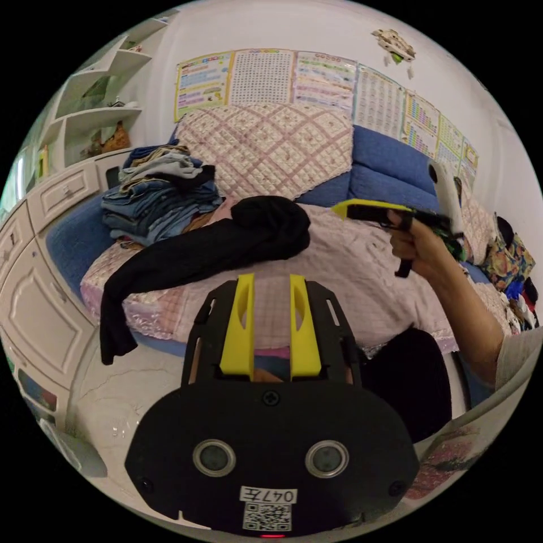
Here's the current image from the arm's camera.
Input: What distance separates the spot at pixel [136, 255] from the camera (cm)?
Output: 36.0 centimeters
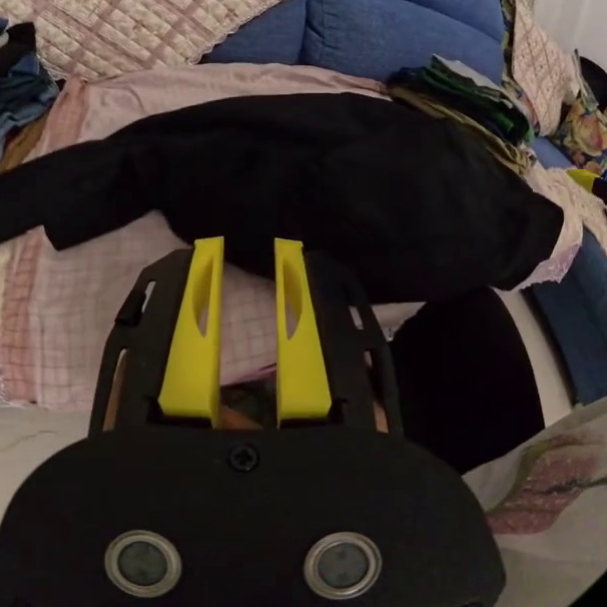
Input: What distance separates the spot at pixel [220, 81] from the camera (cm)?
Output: 51.5 centimeters
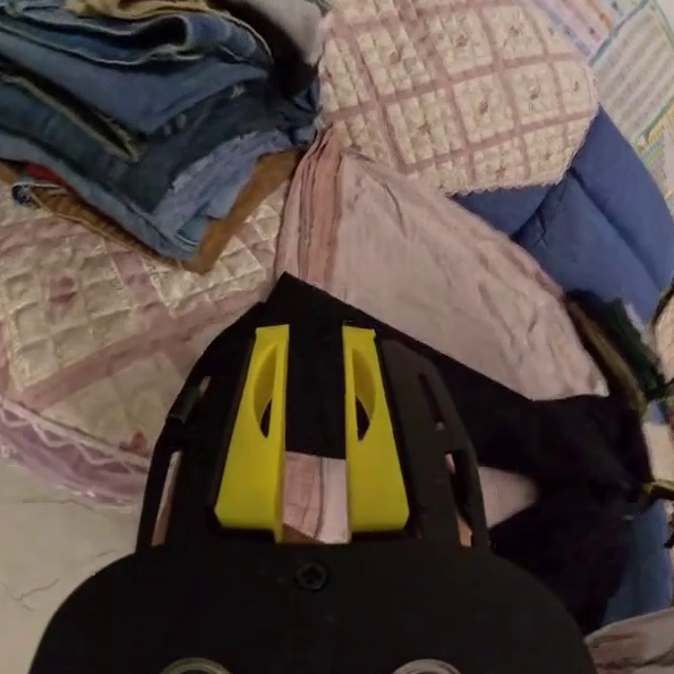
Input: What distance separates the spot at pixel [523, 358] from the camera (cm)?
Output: 58.5 centimeters
